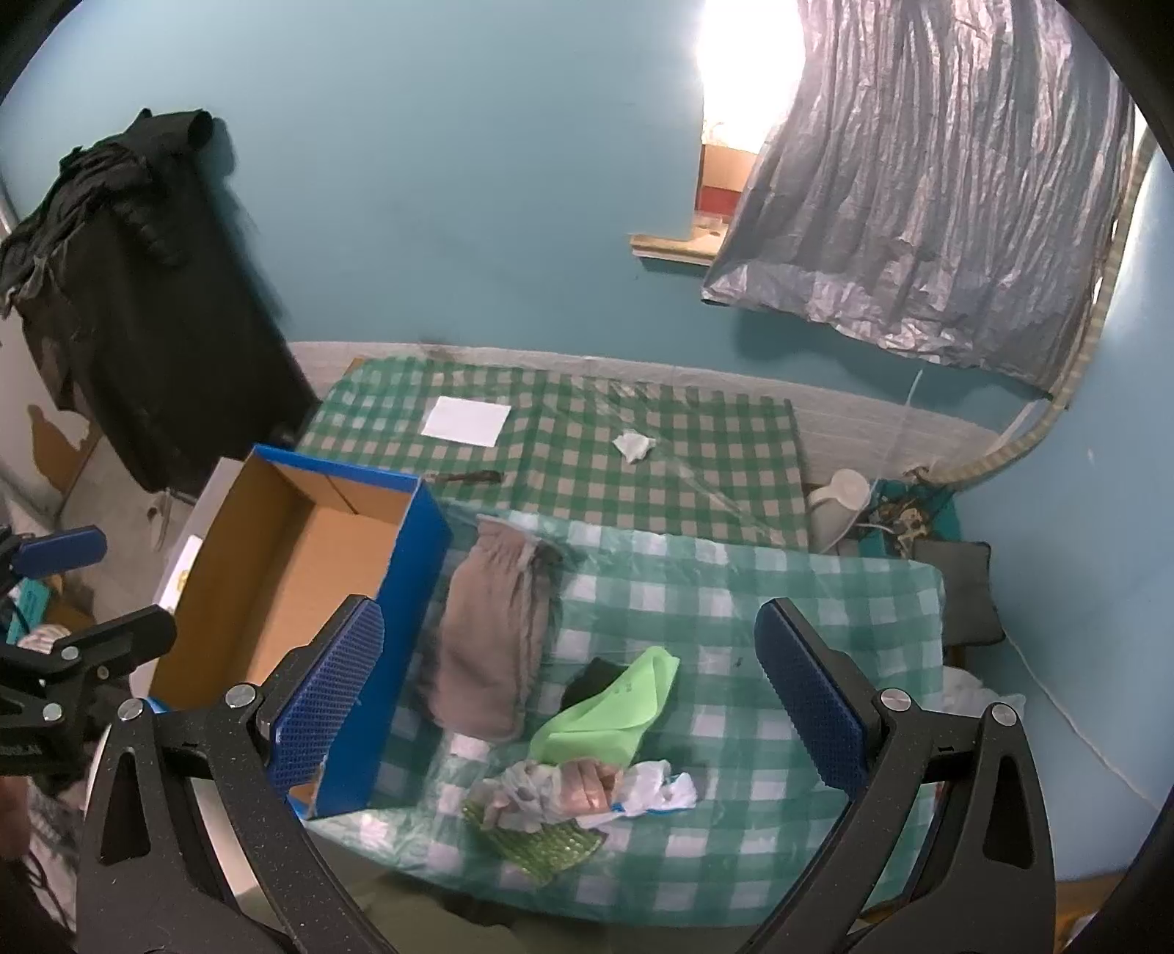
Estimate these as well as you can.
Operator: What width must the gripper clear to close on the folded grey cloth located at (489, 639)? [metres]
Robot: About 0.097 metres.
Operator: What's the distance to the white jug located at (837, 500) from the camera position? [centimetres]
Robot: It's roughly 97.5 centimetres from the lens.
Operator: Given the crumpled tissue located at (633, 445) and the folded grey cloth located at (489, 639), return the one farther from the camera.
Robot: The crumpled tissue sits farther back.
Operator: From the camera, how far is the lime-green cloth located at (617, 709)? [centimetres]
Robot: Roughly 32.5 centimetres from the viewpoint.
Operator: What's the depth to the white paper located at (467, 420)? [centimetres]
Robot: The camera is 101.4 centimetres from the white paper located at (467, 420).
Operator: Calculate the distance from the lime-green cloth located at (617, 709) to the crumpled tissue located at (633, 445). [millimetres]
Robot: They're about 668 millimetres apart.
